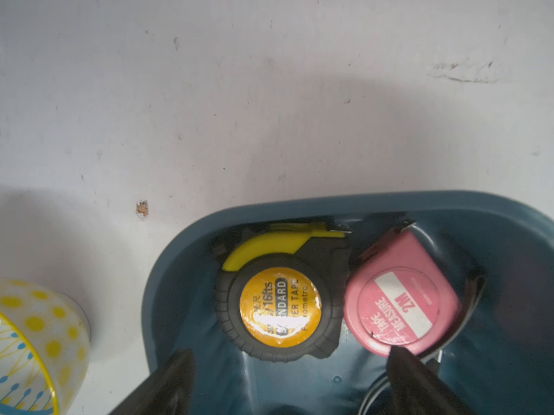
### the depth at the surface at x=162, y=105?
approx. 5.8 inches

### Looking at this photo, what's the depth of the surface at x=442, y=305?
approx. 4.7 inches

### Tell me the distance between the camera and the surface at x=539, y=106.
approx. 5.1 inches

